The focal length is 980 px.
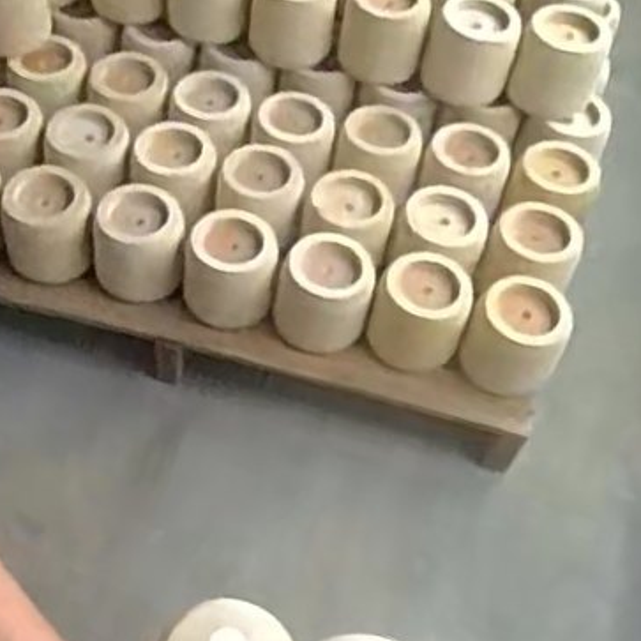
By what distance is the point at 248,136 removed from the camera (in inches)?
64.01

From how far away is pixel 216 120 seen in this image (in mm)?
1623

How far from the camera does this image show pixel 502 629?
1.473 meters

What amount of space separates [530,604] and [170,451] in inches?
24.27

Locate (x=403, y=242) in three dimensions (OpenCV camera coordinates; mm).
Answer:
(123, -115, 1504)

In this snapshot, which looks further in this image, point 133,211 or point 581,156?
point 581,156

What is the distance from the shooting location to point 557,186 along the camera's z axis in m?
1.652

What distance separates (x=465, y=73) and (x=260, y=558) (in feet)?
2.847

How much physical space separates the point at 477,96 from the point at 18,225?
0.792 metres

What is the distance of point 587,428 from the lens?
62.31 inches

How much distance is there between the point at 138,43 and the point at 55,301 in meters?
0.521

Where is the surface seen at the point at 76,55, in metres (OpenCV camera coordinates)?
(-0.412, -0.446, 1.664)

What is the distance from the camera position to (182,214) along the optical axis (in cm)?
148.1

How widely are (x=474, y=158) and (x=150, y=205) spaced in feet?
1.749

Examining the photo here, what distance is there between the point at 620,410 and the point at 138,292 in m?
0.780

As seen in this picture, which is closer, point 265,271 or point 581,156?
point 265,271

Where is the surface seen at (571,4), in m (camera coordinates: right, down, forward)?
(0.415, -0.525, 1.728)

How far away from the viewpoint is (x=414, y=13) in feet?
5.432

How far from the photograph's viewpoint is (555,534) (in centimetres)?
149.1

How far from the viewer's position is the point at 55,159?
1.533 m
